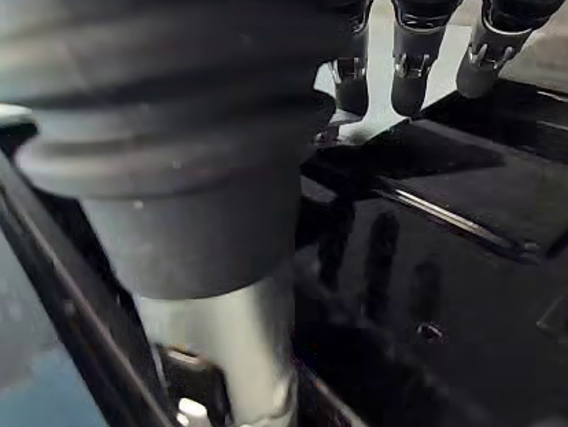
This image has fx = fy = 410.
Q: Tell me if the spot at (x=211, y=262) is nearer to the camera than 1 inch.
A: No.
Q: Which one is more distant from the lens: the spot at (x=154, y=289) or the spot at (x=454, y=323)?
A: The spot at (x=454, y=323).
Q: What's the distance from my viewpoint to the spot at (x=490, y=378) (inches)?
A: 4.1 inches.
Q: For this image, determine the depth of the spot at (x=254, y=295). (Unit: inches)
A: 2.6 inches.
